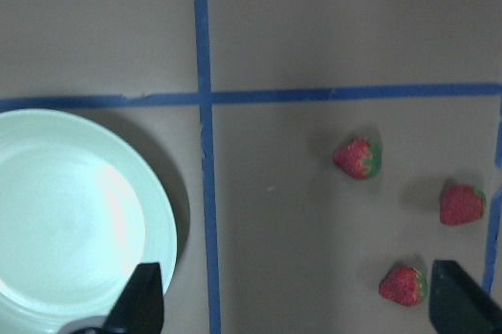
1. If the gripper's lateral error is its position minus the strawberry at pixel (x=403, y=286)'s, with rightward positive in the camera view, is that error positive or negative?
negative
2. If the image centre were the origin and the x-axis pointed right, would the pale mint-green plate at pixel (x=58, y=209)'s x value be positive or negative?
negative
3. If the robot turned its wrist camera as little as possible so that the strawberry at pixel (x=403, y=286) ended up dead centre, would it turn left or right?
right
